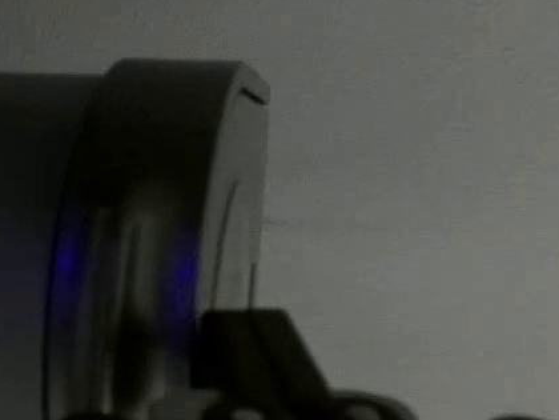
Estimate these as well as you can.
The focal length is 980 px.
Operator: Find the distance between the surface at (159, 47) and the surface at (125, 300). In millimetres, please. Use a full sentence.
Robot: The surface at (159, 47) and the surface at (125, 300) sit about 548 mm from each other.
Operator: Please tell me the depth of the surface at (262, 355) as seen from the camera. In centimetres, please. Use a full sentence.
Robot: The surface at (262, 355) lies at roughly 15.0 cm from the camera.
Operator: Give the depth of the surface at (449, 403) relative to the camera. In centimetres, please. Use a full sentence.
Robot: Relative to the camera, the surface at (449, 403) sits at a depth of 84.1 cm.
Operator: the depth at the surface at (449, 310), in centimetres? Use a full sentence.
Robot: From where the picture was taken, the surface at (449, 310) is about 79.4 cm away.
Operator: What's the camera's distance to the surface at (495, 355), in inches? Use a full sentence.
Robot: The depth of the surface at (495, 355) is 32.0 in.
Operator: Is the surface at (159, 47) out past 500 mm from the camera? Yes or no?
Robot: yes
